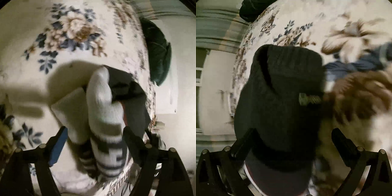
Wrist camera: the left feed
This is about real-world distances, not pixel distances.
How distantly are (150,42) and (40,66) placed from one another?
1343 mm

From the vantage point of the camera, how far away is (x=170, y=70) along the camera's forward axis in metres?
1.317

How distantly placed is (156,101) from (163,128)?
0.756m

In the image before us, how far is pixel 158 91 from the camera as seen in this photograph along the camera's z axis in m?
1.574

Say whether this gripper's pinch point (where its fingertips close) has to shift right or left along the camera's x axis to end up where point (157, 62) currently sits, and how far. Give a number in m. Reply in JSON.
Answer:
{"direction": "right", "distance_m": 0.765}

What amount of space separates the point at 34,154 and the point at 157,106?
2094 millimetres

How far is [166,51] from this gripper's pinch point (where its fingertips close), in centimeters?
148.1

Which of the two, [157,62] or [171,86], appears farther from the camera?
[171,86]

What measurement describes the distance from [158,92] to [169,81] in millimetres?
344

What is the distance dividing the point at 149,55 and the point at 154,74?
0.858 feet

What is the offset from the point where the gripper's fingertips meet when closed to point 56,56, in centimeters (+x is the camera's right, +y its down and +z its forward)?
(-7.4, -11.9, 1.6)

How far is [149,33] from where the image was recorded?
909 mm

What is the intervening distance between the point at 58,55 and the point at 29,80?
0.233ft

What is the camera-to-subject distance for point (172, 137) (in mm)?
1611

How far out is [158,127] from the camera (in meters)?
1.756

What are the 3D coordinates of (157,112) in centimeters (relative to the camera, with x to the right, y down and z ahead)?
(131.4, 30.8, 169.8)

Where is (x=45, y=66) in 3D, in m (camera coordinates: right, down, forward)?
(-0.088, -0.055, 0.130)

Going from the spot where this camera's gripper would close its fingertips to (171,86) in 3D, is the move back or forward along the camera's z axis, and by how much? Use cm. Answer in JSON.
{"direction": "forward", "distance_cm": 126.4}

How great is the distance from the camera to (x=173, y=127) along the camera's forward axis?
1.558 metres

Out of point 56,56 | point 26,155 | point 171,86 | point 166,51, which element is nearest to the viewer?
point 26,155

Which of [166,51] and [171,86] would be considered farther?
[171,86]

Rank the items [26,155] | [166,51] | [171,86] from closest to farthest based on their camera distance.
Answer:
[26,155] < [166,51] < [171,86]

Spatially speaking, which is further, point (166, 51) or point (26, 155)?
point (166, 51)

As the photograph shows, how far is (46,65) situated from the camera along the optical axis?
13.1 centimetres

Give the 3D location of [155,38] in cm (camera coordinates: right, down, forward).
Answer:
(80.5, -84.1, 89.5)

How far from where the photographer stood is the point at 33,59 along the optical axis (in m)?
0.113

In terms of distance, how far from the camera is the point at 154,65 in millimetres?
962
